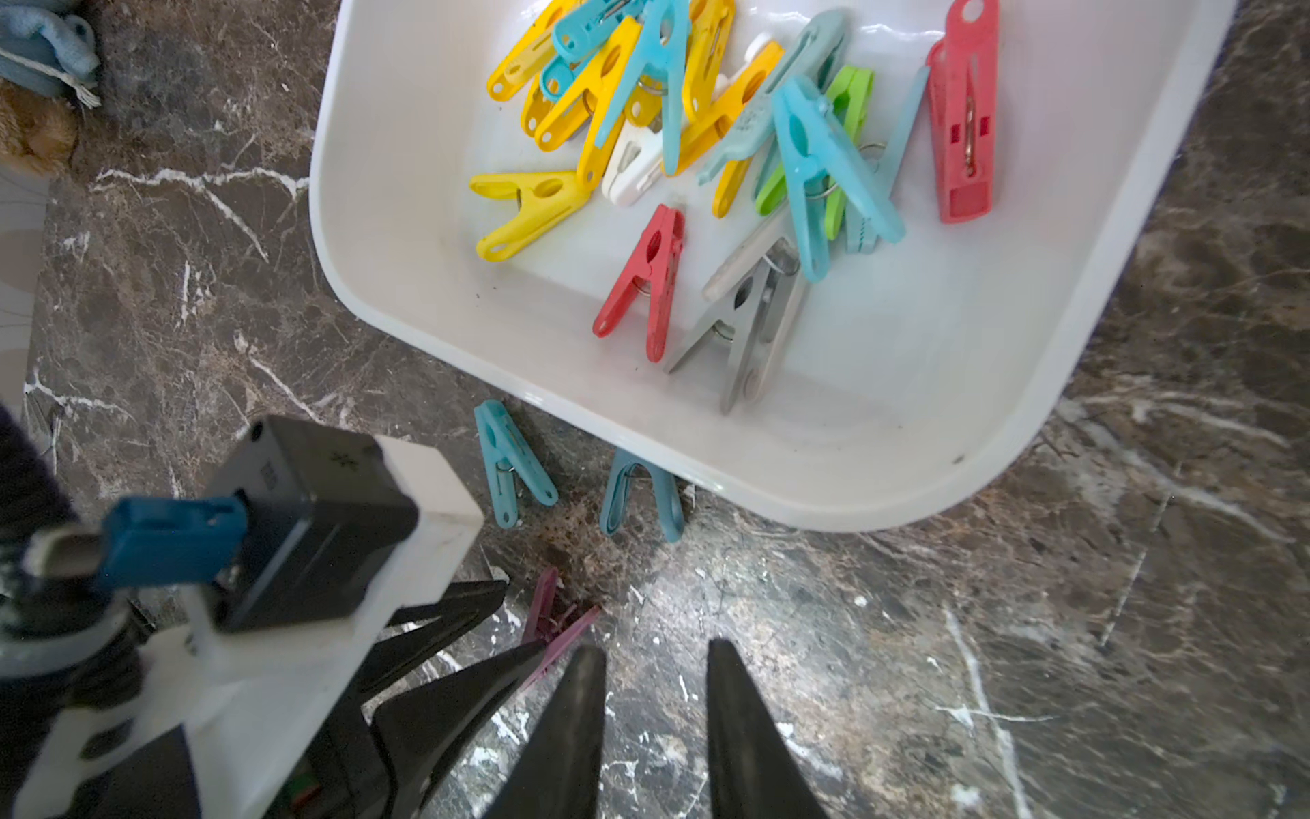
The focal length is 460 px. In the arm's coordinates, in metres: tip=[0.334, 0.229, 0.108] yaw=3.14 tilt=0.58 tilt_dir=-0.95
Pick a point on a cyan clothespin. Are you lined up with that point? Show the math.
Cyan clothespin: pixel (507, 456)
Where the gripper would land: (741, 542)
Gap right in the picture ≈ -0.105 m
Gap up in the picture ≈ 0.030 m
Picture right, in the arm's axes = (cos(yaw), sin(yaw)) = (cos(3.14), sin(3.14)) = (-1.000, 0.002)
Picture up, in the arm's axes = (-sin(yaw), cos(yaw)) = (-0.002, -1.000)
Move = gap right · picture right + gap up · picture up = -0.105 · (-1.000, 0.002) + 0.030 · (-0.002, -1.000) = (0.105, -0.030) m
Goal = tip + move = (0.334, 0.229) + (0.105, -0.030) = (0.439, 0.199) m
Length of the move = √(0.105² + (-0.030)²) = 0.109 m
Lined up (within 0.02 m)? 0.109 ≥ 0.02, so no
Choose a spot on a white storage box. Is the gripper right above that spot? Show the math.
White storage box: pixel (943, 328)
Where the gripper would land: (741, 542)
Gap right in the picture ≈ 0.069 m
Gap up in the picture ≈ 0.076 m
Picture right, in the arm's axes = (cos(yaw), sin(yaw)) = (cos(3.14), sin(3.14)) = (-1.000, 0.002)
Picture up, in the arm's axes = (-sin(yaw), cos(yaw)) = (-0.002, -1.000)
Move = gap right · picture right + gap up · picture up = 0.069 · (-1.000, 0.002) + 0.076 · (-0.002, -1.000) = (-0.069, -0.076) m
Goal = tip + move = (0.334, 0.229) + (-0.069, -0.076) = (0.265, 0.153) m
Length of the move = √((-0.069)² + (-0.076)²) = 0.103 m
Lined up (within 0.02 m)? 0.103 ≥ 0.02, so no
